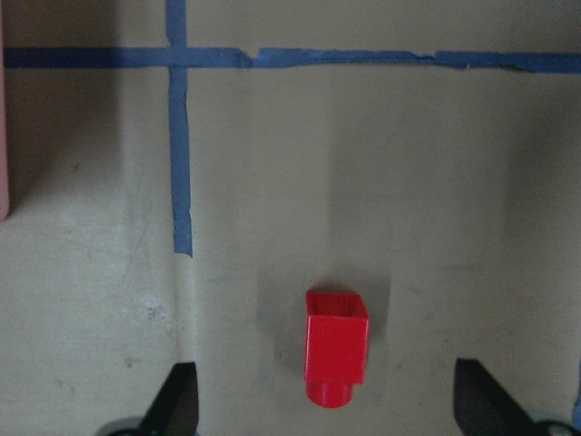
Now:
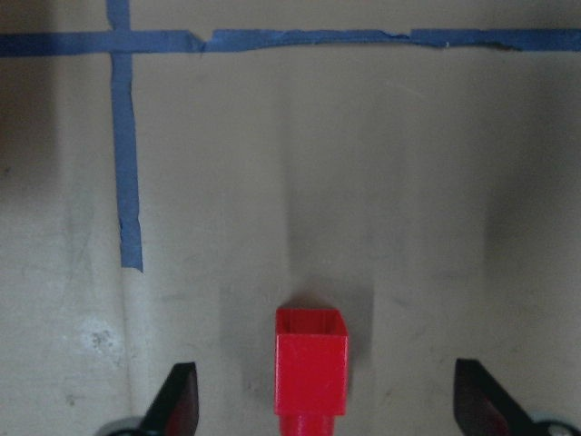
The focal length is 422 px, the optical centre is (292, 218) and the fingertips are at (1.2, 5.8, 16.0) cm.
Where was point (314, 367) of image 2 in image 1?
[339, 344]
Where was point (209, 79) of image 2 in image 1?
[254, 92]
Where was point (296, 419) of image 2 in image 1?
[321, 385]
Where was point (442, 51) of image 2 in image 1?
[463, 71]
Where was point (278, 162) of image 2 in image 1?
[312, 166]
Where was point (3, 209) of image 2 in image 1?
[73, 200]
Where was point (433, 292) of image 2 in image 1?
[442, 282]
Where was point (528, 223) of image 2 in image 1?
[530, 225]
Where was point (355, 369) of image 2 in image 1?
[371, 345]
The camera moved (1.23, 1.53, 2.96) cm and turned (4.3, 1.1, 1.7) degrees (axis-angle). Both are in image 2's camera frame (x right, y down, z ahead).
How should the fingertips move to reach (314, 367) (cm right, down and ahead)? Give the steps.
In image 1: (339, 344)
Lens distortion: small
Corrected for the turn = (339, 344) rotated by (-4.3, -1.1, -1.7) degrees = (336, 378)
Disparity in x = 336 - 314 = 22 px
Pixels from centre = 336 - 292 = 44 px
Depth = (focal length × move right - pixels from centre × move ahead) / disparity = (422 × 1.23 - 44 × 2.96) / 22 = (519.06 - 130.24) / 22 = 388.82 / 22 = 17.7 cm
Right of the camera = (x - centre x) × depth / focal length = (314 - 292) × 17.7 / 422 = 0.9 cm
Down from the camera = (y - centre y) × depth / focal length = (367 - 218) × 17.7 / 422 = 6.2 cm
Offset = (right, down, depth) - fingertips = (0.9, 6.2, 17.7) - (1.2, 5.8, 16.0) = (-0.3, 0.4, 1.7) cm
If I closed now, would that point be between the fingertips? no
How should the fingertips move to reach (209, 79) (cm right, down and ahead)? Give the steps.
In image 1: (254, 92)
Lens distortion: small
Corrected for the turn = (254, 92) rotated by (-4.3, -1.1, -1.7) degrees = (243, 127)
Disparity in y = 127 - 79 = 48 px
Pixels from centre = 127 - 218 = -91 px
Depth = (focal length × move down - pixels from centre × move ahead) / disparity = (422 × 1.53 - (-91) × 2.96) / 48 = (645.66 - (-269.36)) / 48 = 915.02 / 48 = 19.1 cm
Right of the camera = (x - centre x) × depth / focal length = (209 - 292) × 19.1 / 422 = -3.8 cm
Down from the camera = (y - centre y) × depth / focal length = (79 - 218) × 19.1 / 422 = -6.3 cm
Offset = (right, down, depth) - fingertips = (-3.8, -6.3, 19.1) - (1.2, 5.8, 16.0) = (-5.0, -12.1, 3.1) cm
If I closed now, would that point be between the fingertips? no
